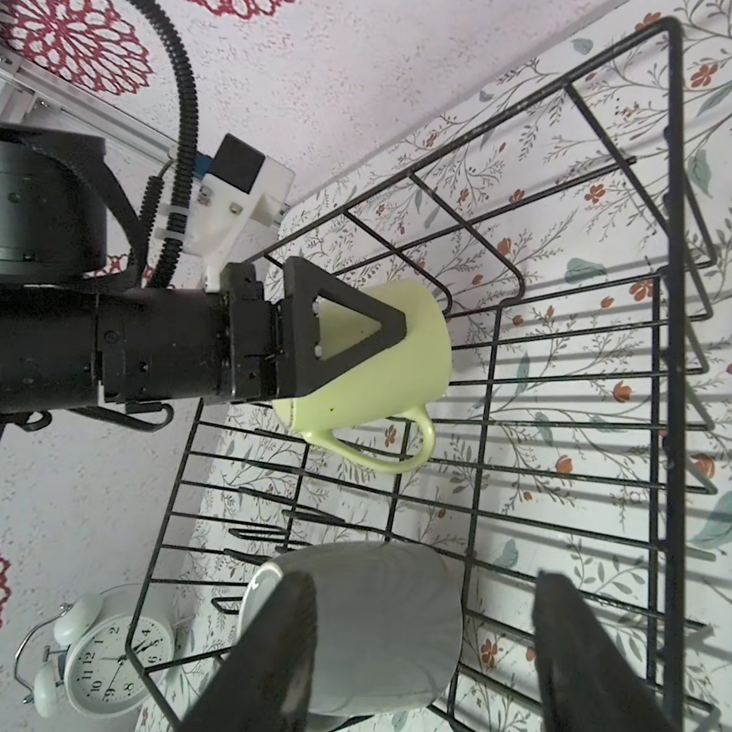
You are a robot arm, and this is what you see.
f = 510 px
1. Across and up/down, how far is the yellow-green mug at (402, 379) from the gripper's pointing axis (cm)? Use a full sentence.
In the tool frame, pointing the fingers straight at the yellow-green mug at (402, 379) calls for a shift of 1.5 centimeters left and 7.5 centimeters down.
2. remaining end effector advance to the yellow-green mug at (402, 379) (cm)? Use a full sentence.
Counting only the direction the gripper points, the yellow-green mug at (402, 379) is ahead of the jaw tips by 18.7 centimeters.
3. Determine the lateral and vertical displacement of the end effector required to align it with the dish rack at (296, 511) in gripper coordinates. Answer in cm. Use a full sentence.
In the gripper frame, pointing the fingers straight at the dish rack at (296, 511) calls for a shift of 12.2 centimeters left and 27.6 centimeters down.
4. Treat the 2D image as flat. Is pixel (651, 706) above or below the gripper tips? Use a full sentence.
Pixel (651, 706) appears below the gripper tips in the 2D image.
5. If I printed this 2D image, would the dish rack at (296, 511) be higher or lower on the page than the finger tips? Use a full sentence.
In the 2D image, the dish rack at (296, 511) appears higher than the finger tips.
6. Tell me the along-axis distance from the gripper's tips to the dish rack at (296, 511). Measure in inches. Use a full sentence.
The approach-axis offset between the TCP and the dish rack at (296, 511) is 11.2 inches.
